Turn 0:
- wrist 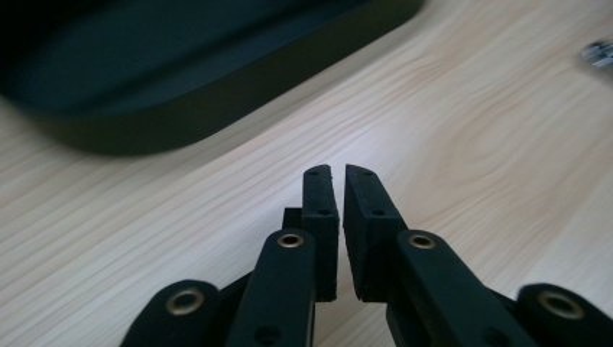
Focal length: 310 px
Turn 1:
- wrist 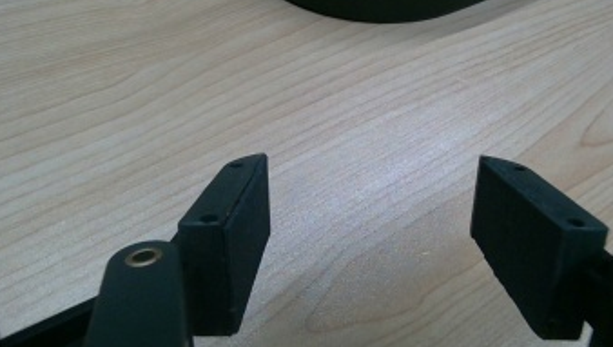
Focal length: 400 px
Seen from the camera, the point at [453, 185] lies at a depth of 5.6 inches.
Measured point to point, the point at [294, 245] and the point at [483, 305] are 2.4 inches apart.
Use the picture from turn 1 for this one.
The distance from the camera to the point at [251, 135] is 6.1 inches.
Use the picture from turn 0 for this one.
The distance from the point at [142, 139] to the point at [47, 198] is 2.0 inches.
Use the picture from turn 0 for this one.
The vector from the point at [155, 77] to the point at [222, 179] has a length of 3.2 inches.
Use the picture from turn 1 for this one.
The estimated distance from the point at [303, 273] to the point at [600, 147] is 5.0 inches.
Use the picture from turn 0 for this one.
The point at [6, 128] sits 6.2 inches from the camera.
